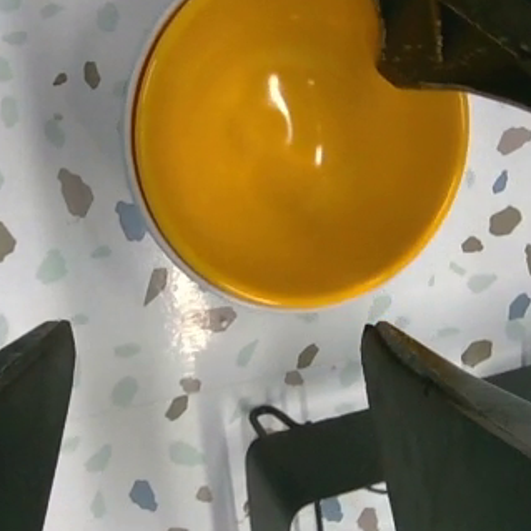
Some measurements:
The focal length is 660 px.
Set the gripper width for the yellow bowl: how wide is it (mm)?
112 mm
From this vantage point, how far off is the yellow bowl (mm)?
249 mm
